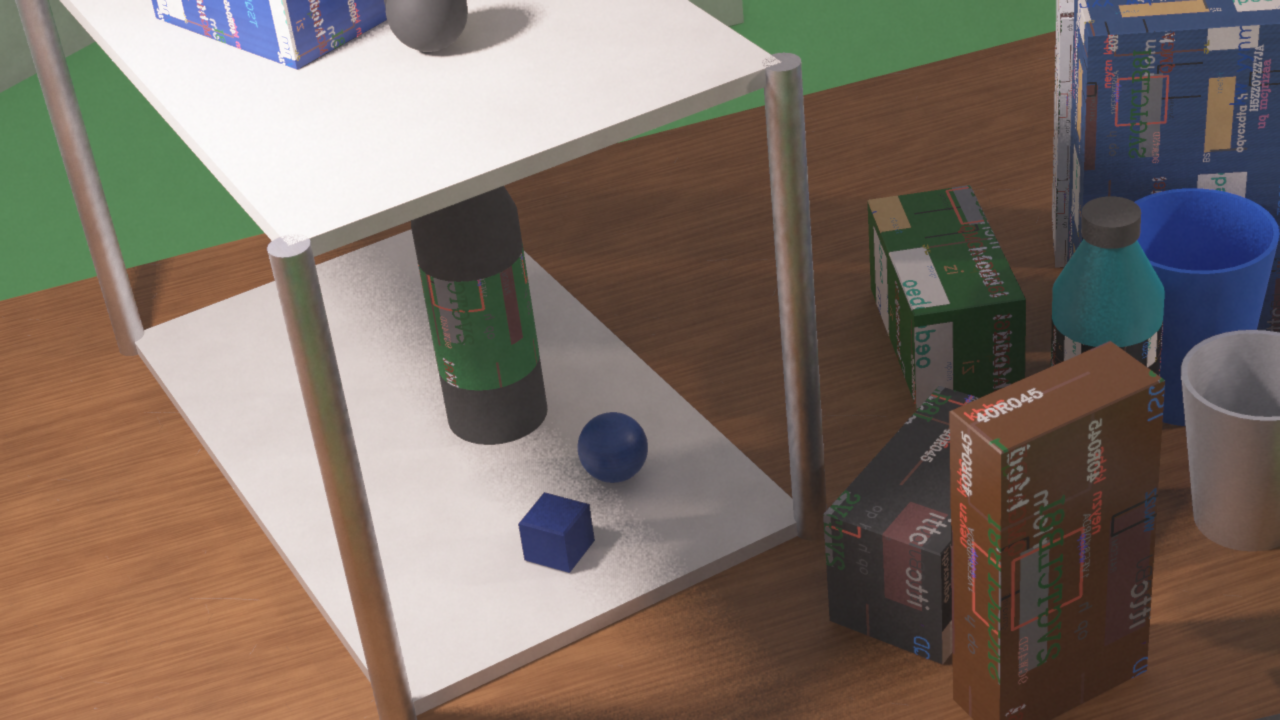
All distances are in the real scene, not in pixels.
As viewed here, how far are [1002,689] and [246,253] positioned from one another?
0.675 metres

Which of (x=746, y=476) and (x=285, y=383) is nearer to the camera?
(x=746, y=476)

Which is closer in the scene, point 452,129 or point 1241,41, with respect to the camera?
point 452,129

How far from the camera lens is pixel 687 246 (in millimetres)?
1392

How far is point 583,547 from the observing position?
3.704 ft

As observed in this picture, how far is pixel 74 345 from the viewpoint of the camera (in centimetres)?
136.7

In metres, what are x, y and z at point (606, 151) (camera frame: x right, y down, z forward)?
(-0.024, -0.150, 1.505)

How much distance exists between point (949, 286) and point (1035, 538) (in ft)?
0.959

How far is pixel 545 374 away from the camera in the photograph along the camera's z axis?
127.3 centimetres

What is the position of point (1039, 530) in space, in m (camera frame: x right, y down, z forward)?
(0.180, 0.077, 0.939)

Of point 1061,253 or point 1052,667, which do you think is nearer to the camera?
point 1052,667

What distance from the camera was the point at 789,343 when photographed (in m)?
1.065

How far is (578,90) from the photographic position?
3.203ft

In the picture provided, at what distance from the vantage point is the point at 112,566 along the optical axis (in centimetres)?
117.9

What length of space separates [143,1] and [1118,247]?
0.526 metres

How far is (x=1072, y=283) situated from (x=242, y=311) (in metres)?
0.555

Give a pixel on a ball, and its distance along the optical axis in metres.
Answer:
(612, 447), 1.155 metres

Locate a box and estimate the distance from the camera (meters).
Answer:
(946, 293), 1.200 meters

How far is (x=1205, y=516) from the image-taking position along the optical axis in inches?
43.39
